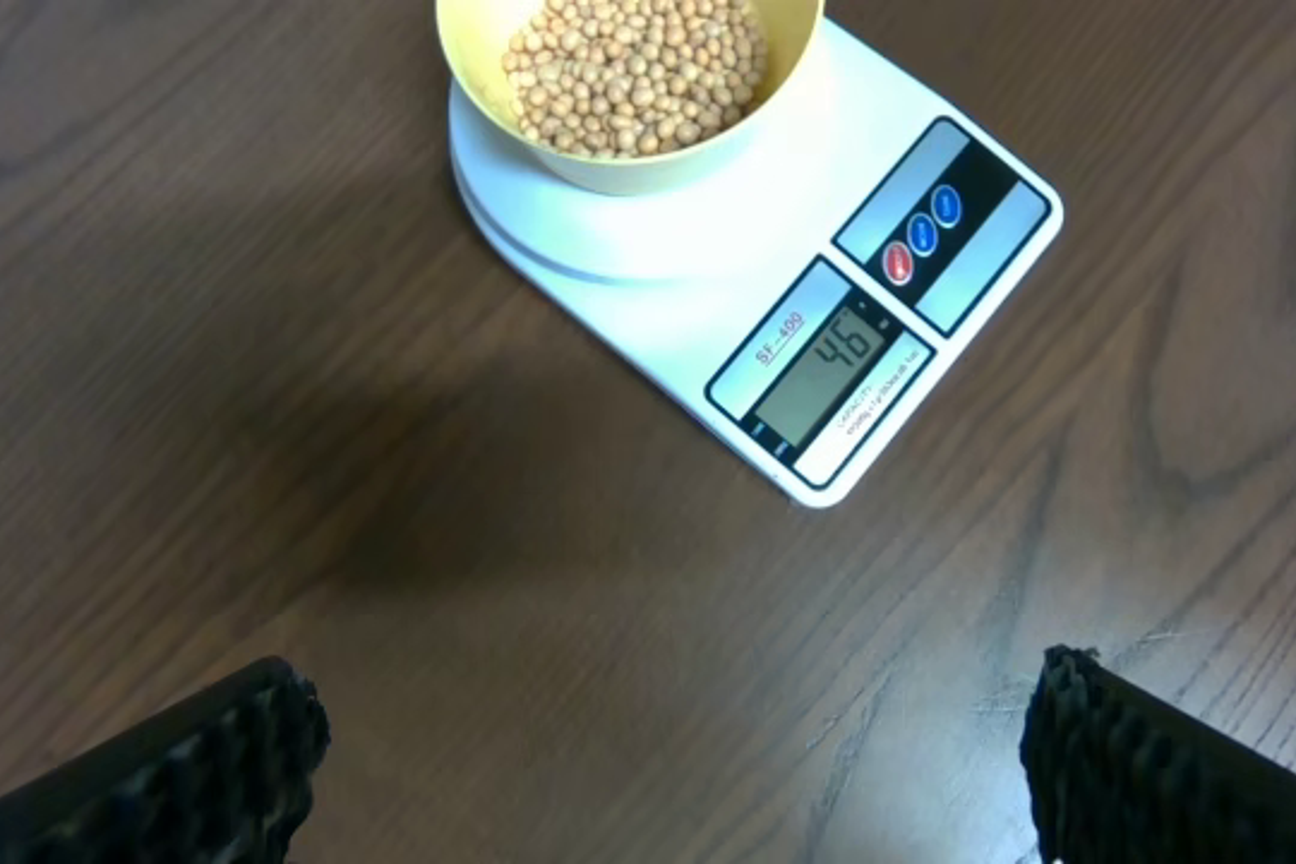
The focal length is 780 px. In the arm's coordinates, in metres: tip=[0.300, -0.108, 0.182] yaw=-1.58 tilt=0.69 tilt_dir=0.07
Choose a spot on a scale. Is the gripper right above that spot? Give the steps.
Scale: pixel (697, 272)
Where the gripper would land: (706, 647)
Error right in the picture ≈ -0.002 m
Error up in the picture ≈ 0.128 m
Picture right, in the arm's axes = (cos(yaw), sin(yaw)) = (cos(-1.58), sin(-1.58)) = (-0.009, -1.000)
Picture up, in the arm's axes = (-sin(yaw), cos(yaw)) = (1.000, -0.009)
Move = error right * picture right + error up * picture up = -0.002 * (-0.009, -1.000) + 0.128 * (1.000, -0.009) = (0.128, 0.001) m
Goal = tip + move = (0.300, -0.108) + (0.128, 0.001) = (0.428, -0.107) m
Length of the move = sqrt(0.128^2 + 0.001^2) = 0.128 m
Lined up (within 0.02 m)? 0.128 >= 0.02, so no
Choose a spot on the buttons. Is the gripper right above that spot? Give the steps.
Buttons: pixel (925, 236)
Where the gripper would land: (706, 647)
Error right in the picture ≈ 0.081 m
Error up in the picture ≈ 0.147 m
Picture right, in the arm's axes = (cos(yaw), sin(yaw)) = (cos(-1.58), sin(-1.58)) = (-0.009, -1.000)
Picture up, in the arm's axes = (-sin(yaw), cos(yaw)) = (1.000, -0.009)
Move = error right * picture right + error up * picture up = 0.081 * (-0.009, -1.000) + 0.147 * (1.000, -0.009) = (0.146, -0.082) m
Goal = tip + move = (0.300, -0.108) + (0.146, -0.082) = (0.446, -0.190) m
Length of the move = sqrt(0.146^2 + (-0.082)^2) = 0.167 m
Lined up (within 0.02 m)? 0.167 >= 0.02, so no
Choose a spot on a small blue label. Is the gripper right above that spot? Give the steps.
Small blue label: pixel (790, 313)
Where the gripper would land: (706, 647)
Error right in the picture ≈ 0.031 m
Error up in the picture ≈ 0.116 m
Picture right, in the arm's axes = (cos(yaw), sin(yaw)) = (cos(-1.58), sin(-1.58)) = (-0.009, -1.000)
Picture up, in the arm's axes = (-sin(yaw), cos(yaw)) = (1.000, -0.009)
Move = error right * picture right + error up * picture up = 0.031 * (-0.009, -1.000) + 0.116 * (1.000, -0.009) = (0.116, -0.032) m
Goal = tip + move = (0.300, -0.108) + (0.116, -0.032) = (0.416, -0.140) m
Length of the move = sqrt(0.116^2 + (-0.032)^2) = 0.120 m
Lined up (within 0.02 m)? 0.120 >= 0.02, so no
